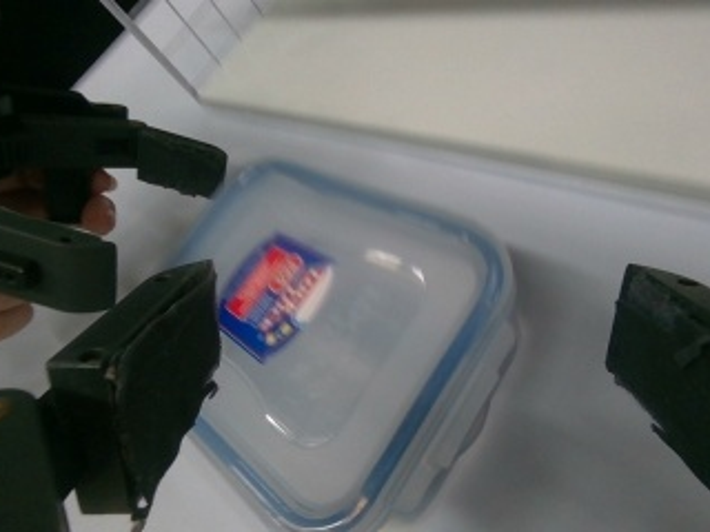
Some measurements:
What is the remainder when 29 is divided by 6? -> The remainder is 5.
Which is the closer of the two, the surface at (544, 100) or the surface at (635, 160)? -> The surface at (635, 160).
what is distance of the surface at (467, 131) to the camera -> 0.200m.
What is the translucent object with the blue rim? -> It is a plastic food storage container with a lid.
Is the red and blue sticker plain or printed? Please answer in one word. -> Printed
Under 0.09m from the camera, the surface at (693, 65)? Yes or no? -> No.
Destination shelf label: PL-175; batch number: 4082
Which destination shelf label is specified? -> The specified destination shelf label is PL-175.
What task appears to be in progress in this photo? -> A gripper appears to be positioned to grasp or handle a plastic container.
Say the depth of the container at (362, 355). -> 0.124m.
